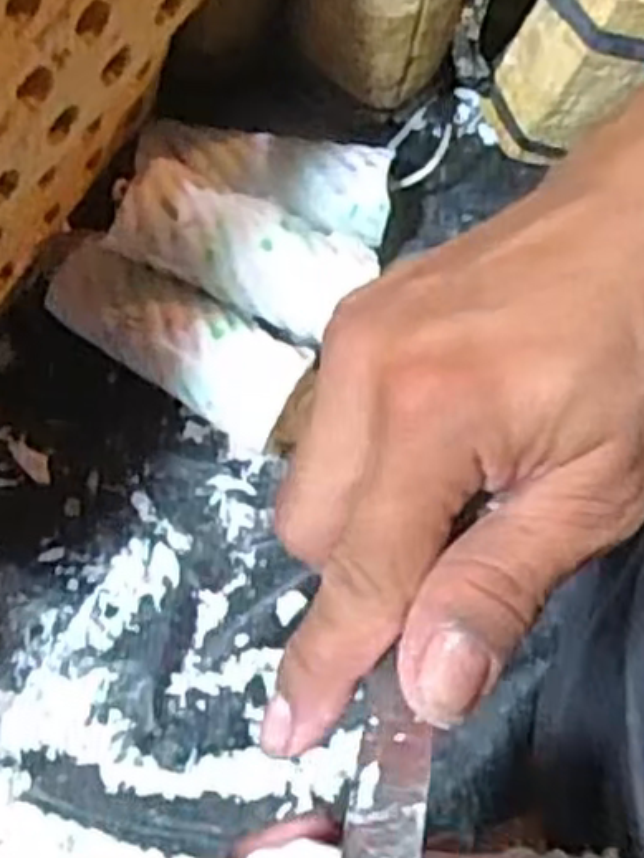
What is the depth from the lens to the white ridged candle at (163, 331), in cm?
55.9
